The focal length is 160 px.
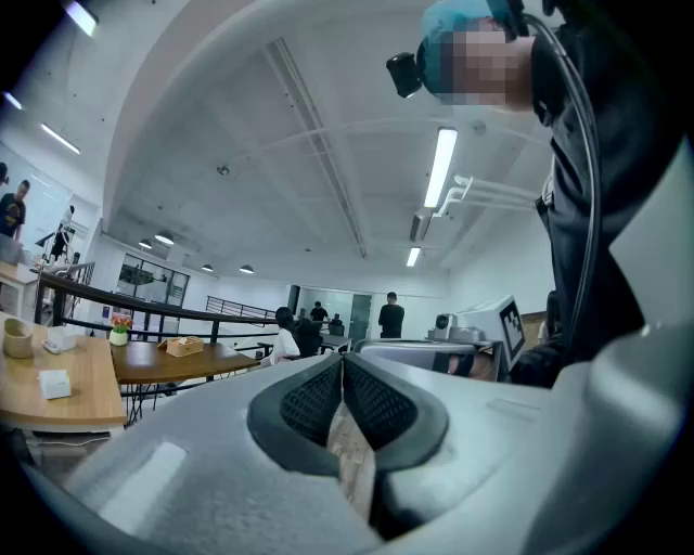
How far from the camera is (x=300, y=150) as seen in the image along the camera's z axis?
2.278 metres

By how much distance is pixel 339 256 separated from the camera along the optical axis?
6231 mm

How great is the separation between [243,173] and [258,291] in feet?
15.633

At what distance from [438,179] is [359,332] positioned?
215.06 inches

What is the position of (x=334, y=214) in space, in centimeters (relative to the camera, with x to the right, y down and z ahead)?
(-28.6, -157.8, 400.9)

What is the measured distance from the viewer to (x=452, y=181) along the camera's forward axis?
2000 mm

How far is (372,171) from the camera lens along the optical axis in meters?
2.487

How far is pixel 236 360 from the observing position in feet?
3.754

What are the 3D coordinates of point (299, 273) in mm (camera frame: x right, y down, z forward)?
(-1800, -88, 6277)

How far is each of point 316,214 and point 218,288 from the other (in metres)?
6.128

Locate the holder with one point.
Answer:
(185, 347)

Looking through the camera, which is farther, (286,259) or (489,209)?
(286,259)

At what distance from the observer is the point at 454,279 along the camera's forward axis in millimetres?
4665

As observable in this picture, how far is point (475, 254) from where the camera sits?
11.490 ft

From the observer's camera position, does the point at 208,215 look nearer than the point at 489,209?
No

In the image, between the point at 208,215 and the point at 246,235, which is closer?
the point at 208,215

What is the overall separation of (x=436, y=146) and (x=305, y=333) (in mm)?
2849

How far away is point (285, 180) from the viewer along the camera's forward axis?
297.3 centimetres
